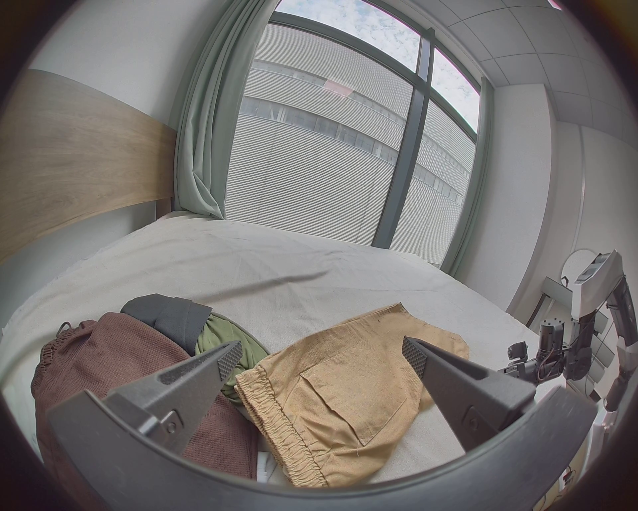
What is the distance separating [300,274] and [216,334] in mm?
349

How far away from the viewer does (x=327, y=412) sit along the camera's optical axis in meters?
0.151

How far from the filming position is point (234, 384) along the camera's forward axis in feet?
0.552

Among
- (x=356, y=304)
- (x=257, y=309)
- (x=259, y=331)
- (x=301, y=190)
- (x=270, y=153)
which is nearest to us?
(x=259, y=331)

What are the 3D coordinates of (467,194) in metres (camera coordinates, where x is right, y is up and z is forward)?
(1.605, 0.669, 1.444)

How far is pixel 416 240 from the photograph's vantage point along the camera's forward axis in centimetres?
154.2

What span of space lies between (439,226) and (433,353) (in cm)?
196.7

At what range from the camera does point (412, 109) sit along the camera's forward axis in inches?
44.03

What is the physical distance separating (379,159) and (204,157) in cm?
123.5

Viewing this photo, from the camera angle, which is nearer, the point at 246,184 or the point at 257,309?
the point at 257,309

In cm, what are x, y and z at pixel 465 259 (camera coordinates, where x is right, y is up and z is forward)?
(164.2, -3.9, 157.1)

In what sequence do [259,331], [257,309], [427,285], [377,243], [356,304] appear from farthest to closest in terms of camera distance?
[377,243], [427,285], [356,304], [257,309], [259,331]

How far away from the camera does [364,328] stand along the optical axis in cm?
33.5

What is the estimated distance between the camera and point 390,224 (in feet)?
4.476

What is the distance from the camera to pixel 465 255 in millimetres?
1575

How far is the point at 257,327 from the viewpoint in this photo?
0.295 meters

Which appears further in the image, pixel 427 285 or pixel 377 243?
pixel 377 243

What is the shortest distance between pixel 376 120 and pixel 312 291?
4.619 feet

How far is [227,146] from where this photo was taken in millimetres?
788

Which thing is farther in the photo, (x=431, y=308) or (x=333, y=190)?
(x=333, y=190)

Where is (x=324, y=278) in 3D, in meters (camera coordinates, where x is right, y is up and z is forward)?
(0.018, -0.072, 0.563)

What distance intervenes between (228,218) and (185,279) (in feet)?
2.549

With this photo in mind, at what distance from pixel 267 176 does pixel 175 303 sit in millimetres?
975
